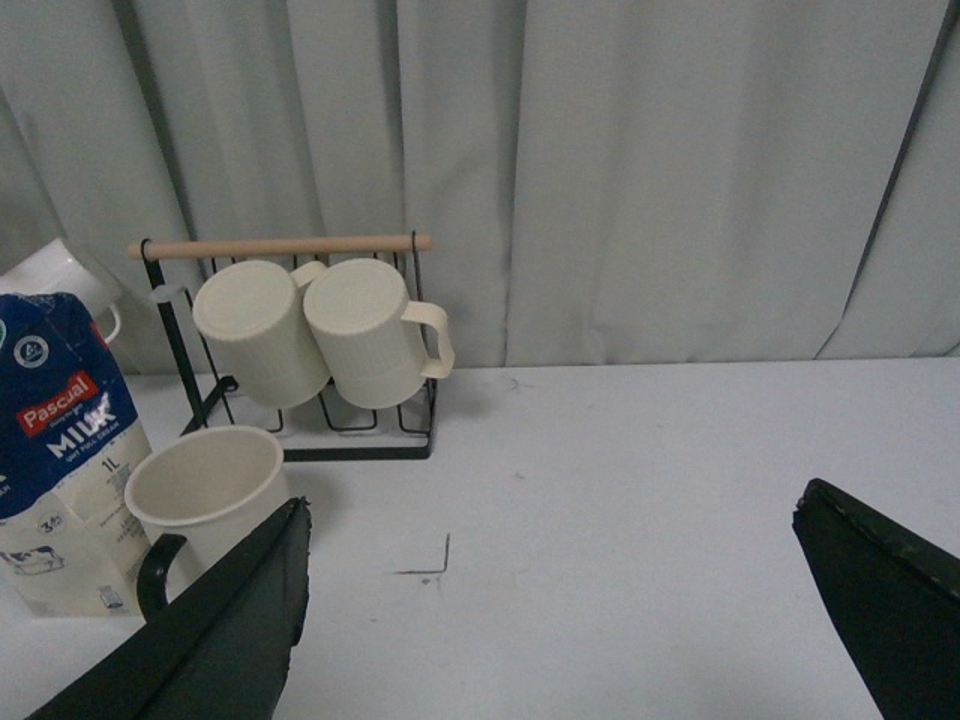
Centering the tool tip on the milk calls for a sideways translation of 239 millimetres to the left.
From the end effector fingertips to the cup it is 383 millimetres.
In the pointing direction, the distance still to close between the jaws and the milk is 184 millimetres.
